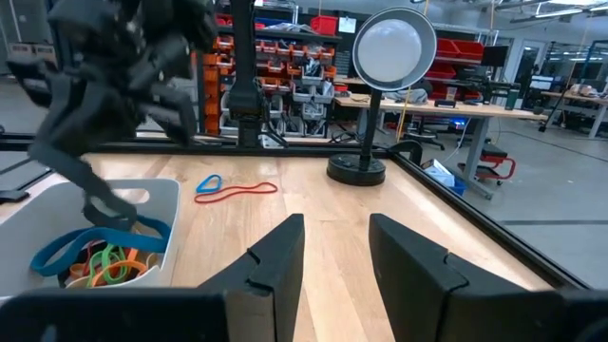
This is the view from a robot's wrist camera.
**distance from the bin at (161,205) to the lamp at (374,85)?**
0.36 m

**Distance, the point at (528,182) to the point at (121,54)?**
3.59 m

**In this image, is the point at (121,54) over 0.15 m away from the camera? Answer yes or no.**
yes

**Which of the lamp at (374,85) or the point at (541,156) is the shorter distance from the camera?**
the lamp at (374,85)

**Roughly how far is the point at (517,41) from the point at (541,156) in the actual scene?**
1.74 m

